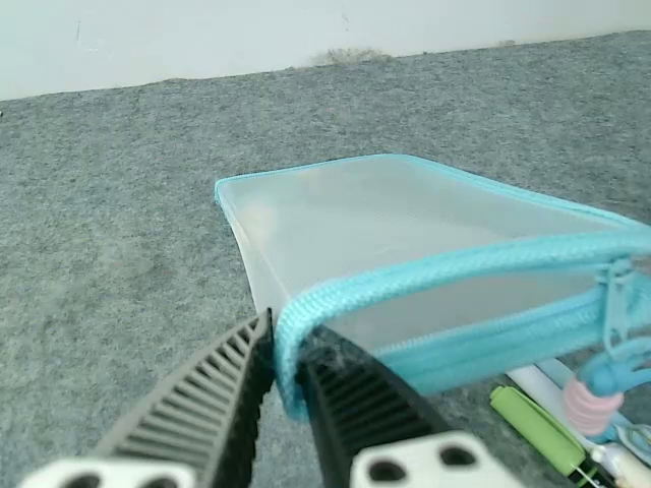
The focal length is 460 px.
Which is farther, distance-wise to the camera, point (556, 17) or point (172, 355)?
point (556, 17)

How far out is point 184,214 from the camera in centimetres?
33.3

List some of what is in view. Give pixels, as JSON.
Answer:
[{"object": "pouch", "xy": [407, 225]}]

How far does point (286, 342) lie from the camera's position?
0.108m

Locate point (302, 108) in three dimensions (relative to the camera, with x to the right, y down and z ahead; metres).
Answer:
(-0.020, -0.127, 0.423)

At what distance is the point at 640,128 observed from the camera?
36.7 centimetres

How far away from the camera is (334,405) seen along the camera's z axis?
92 millimetres

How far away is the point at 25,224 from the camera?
0.335 meters

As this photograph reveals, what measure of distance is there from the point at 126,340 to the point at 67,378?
0.112ft

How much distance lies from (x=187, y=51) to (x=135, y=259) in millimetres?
244

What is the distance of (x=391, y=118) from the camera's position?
40.4 cm

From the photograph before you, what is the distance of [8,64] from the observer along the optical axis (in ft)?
1.401

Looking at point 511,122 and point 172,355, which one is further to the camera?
point 511,122

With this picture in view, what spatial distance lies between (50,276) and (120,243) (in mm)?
47

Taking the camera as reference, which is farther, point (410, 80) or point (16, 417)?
point (410, 80)

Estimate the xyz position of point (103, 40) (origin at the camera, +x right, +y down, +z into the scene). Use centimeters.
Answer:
(-20.5, -19.1, 42.8)

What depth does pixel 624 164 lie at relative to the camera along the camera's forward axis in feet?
1.111

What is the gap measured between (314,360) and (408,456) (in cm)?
3.6
